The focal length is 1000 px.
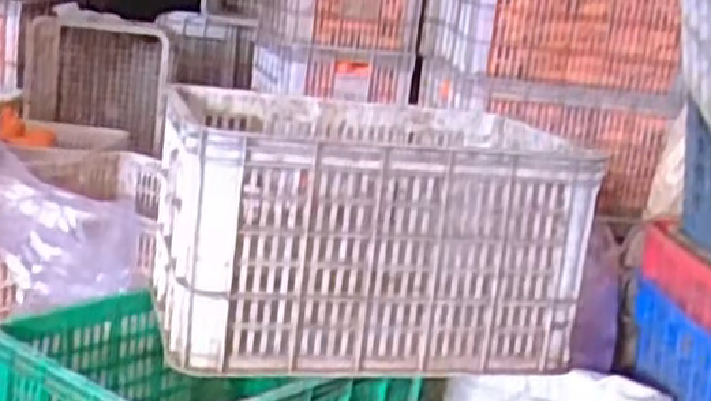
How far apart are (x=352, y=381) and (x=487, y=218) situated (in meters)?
0.25

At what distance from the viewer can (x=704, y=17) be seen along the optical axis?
1.28 m

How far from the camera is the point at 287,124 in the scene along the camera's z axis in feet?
4.61

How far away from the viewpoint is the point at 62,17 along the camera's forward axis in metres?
2.64

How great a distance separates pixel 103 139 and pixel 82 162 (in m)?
0.35

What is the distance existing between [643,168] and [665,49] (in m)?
0.25

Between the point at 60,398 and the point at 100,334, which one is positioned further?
the point at 100,334

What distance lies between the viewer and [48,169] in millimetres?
1998

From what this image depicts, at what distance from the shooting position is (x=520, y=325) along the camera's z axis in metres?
1.22

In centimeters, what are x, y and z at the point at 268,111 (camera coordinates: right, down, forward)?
(-12.3, -12.6, 140.0)

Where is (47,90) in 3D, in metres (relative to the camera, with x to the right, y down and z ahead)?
(-0.856, -0.305, 2.751)

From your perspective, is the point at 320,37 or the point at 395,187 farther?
the point at 320,37

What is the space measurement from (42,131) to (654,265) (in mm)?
1331

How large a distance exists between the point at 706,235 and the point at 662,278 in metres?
0.10

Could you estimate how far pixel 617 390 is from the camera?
1468 millimetres

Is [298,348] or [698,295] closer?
[298,348]

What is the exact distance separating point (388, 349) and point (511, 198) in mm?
230

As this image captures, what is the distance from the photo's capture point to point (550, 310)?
3.992 ft

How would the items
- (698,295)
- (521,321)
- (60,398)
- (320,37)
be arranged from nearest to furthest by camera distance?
(60,398)
(521,321)
(698,295)
(320,37)

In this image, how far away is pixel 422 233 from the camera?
1168mm

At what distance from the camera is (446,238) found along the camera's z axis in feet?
3.87

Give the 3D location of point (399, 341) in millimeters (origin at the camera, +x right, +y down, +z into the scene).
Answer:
(51, 166, 1189)

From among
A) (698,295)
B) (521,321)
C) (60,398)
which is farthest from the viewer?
(698,295)
